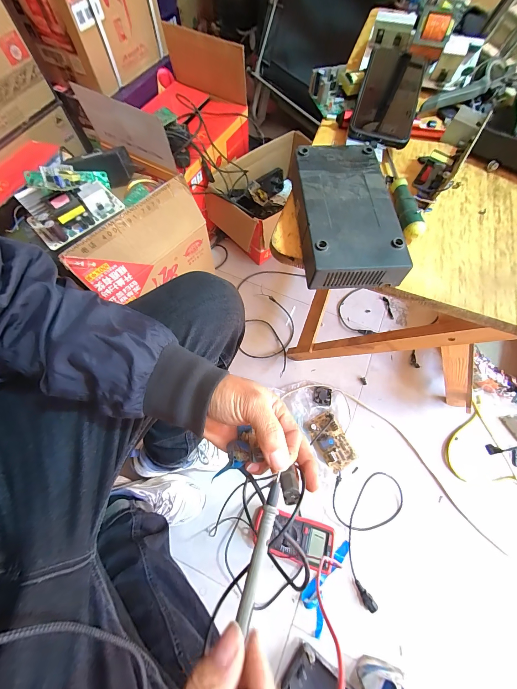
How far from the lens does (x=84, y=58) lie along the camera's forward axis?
0.674 metres

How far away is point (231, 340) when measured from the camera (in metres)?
0.379

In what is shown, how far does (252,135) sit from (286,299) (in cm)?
78.3

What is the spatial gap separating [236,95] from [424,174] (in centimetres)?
78.1

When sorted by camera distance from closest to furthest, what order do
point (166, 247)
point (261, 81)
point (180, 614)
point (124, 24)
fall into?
point (180, 614) < point (166, 247) < point (124, 24) < point (261, 81)

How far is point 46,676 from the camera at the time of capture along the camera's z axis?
9.59 inches

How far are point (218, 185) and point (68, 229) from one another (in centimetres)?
48.3

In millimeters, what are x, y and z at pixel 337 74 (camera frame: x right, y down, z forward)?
(116, -397, 390)

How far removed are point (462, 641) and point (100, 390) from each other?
0.903 meters

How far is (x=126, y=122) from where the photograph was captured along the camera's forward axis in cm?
64.9

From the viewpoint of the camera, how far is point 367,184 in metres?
0.294

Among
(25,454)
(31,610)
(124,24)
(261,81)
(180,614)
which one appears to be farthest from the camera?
(261,81)

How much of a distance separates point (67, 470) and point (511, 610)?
3.151 ft

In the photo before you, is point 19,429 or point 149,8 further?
point 149,8

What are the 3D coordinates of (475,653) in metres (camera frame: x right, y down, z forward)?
(0.465, 0.662, 0.569)

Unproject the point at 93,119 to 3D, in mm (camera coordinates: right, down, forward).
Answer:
(-433, -593, 699)

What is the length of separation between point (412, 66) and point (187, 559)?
184.1 cm

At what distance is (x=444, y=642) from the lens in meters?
0.577

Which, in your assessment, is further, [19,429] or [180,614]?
[180,614]

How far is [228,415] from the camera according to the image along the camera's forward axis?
0.250 meters

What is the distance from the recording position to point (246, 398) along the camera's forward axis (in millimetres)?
248

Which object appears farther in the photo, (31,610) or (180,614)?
(180,614)

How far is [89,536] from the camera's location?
29.7cm
